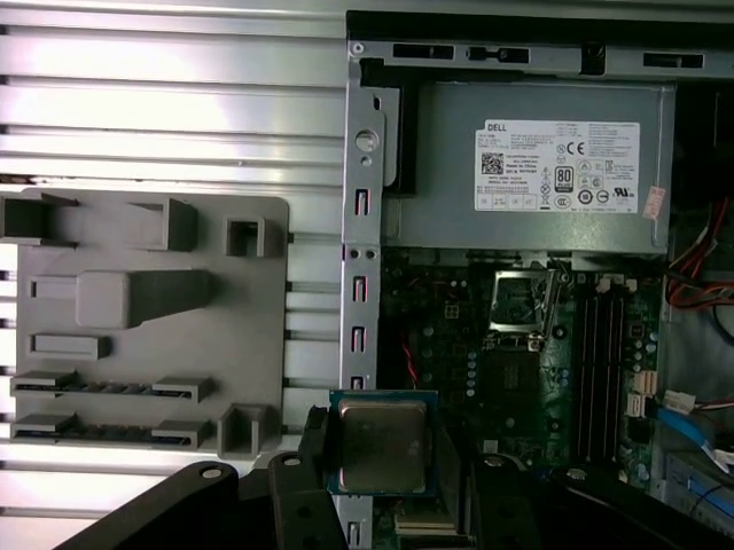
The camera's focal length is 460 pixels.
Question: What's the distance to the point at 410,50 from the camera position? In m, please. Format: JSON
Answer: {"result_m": 0.200}

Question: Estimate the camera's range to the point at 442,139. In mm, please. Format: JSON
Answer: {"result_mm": 211}

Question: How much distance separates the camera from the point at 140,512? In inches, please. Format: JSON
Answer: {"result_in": 3.3}

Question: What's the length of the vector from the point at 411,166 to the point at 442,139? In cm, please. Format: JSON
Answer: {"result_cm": 2.4}

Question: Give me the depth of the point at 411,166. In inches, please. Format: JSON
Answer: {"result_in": 7.9}

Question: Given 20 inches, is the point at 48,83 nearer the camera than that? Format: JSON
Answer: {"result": true}

